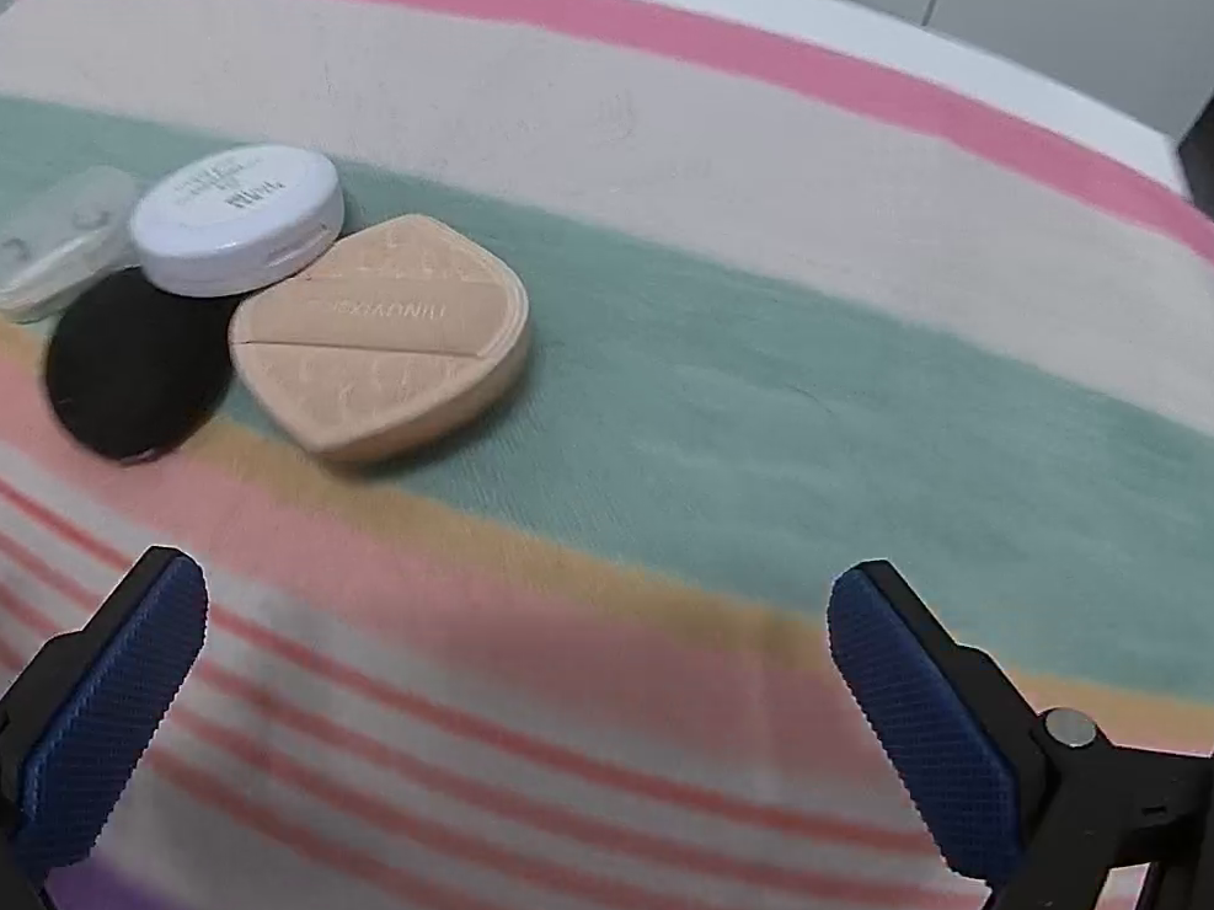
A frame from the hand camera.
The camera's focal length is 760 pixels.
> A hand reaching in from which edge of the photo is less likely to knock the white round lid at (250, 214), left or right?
right
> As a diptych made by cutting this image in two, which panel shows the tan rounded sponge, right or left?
left
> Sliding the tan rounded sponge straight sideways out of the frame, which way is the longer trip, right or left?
right
